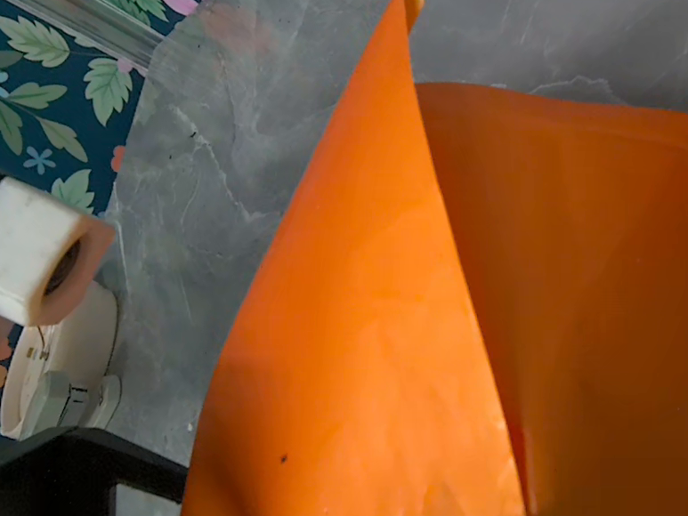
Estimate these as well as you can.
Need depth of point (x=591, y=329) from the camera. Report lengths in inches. I'd say 4.3 in.
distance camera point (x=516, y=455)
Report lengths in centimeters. It's 9.7 cm away.
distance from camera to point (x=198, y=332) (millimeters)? Looks like 409 mm.
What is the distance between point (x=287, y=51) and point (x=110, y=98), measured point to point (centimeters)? Around 42.8 cm, point to point.
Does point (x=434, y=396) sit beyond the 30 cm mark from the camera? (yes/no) no
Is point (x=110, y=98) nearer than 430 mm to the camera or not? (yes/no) no
